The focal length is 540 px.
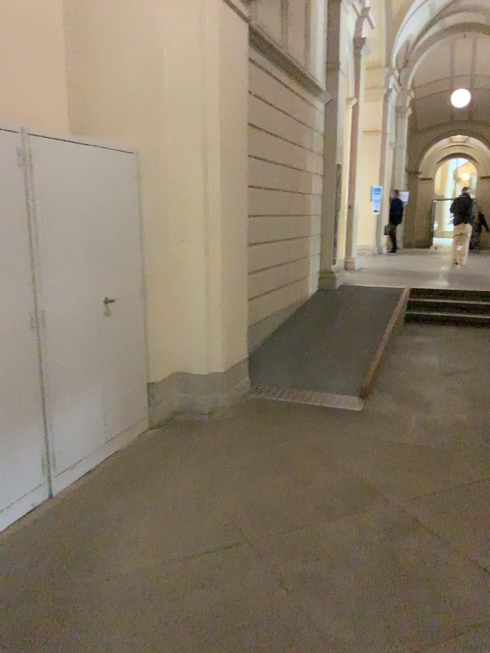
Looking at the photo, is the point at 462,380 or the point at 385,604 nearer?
the point at 385,604

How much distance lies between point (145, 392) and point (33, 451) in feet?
3.75

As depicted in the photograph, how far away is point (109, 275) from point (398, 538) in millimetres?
2151

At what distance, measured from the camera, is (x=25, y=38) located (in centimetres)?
319

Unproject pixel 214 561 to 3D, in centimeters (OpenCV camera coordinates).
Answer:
(-14, 103, 238)

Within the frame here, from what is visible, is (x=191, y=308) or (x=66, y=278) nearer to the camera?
(x=66, y=278)

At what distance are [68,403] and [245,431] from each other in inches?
51.4

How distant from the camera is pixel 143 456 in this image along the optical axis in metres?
3.40

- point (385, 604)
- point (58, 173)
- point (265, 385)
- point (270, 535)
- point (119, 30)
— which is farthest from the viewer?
point (265, 385)

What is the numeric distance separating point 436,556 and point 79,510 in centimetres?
174

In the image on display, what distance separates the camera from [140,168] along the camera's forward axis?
3547 millimetres

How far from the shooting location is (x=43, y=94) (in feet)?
11.1

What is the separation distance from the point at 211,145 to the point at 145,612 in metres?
2.85

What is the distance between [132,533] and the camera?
2584 mm

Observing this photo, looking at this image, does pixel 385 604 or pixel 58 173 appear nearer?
pixel 385 604

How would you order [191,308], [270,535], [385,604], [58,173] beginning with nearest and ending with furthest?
1. [385,604]
2. [270,535]
3. [58,173]
4. [191,308]

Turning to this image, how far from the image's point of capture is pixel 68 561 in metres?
2.38

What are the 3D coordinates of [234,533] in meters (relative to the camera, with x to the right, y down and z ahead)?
(-0.05, 0.99, 2.59)

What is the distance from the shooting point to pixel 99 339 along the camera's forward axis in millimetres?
3234

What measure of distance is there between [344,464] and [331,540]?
821 mm

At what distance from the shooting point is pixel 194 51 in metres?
3.63

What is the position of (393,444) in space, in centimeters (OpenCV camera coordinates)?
(97, 79, 360)

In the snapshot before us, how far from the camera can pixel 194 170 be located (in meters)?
3.78
